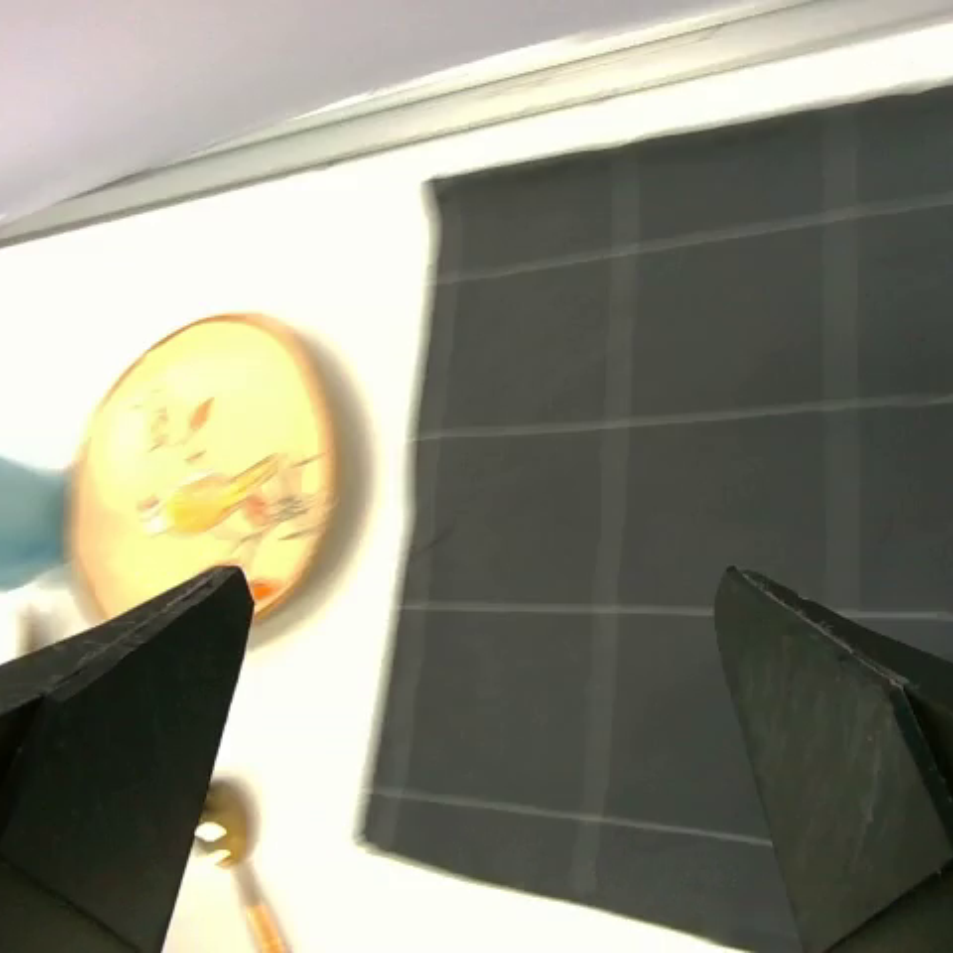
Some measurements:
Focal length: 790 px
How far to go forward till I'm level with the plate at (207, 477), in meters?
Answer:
0.217 meters along the approach axis.
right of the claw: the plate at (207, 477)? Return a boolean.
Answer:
false
